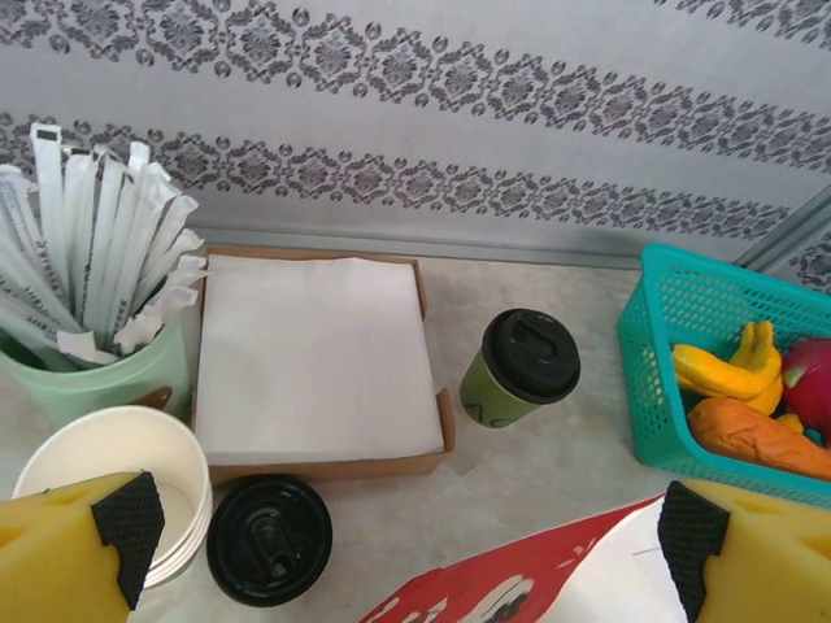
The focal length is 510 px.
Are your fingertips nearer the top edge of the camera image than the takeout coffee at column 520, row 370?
No.

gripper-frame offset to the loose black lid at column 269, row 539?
Left by 10.6 cm / down by 24.8 cm / forward by 20.1 cm.

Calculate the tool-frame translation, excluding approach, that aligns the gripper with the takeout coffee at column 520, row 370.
Right by 8.8 cm / down by 14.7 cm.

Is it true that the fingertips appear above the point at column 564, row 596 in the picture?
Yes.

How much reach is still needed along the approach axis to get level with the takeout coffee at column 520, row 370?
28.1 cm.

